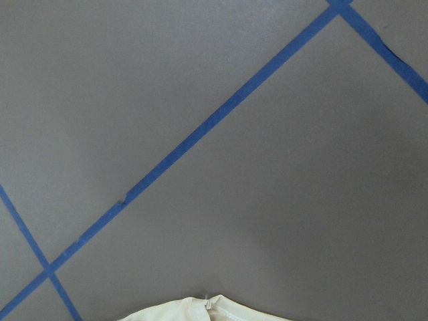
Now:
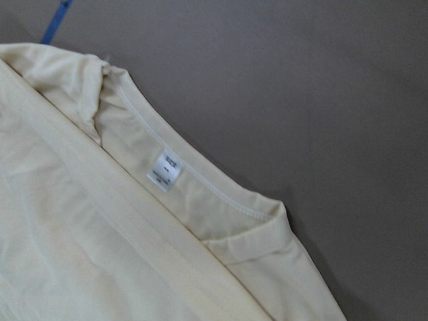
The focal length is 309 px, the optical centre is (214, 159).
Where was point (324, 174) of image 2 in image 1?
out of view
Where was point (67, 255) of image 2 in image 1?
out of view
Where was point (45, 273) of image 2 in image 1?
out of view
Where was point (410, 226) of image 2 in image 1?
out of view
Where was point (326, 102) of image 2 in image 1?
out of view
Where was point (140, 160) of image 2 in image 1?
out of view
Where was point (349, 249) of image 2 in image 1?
out of view
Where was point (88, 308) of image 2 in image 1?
out of view
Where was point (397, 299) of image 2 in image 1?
out of view
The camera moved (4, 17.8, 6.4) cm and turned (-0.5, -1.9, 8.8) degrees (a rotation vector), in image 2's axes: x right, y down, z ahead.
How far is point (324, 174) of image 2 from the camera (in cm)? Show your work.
In image 1: out of view, so can't triangulate
Depth ~ 20.5 cm
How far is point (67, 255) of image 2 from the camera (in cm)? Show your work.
In image 1: out of view, so can't triangulate
Depth ~ 27.8 cm
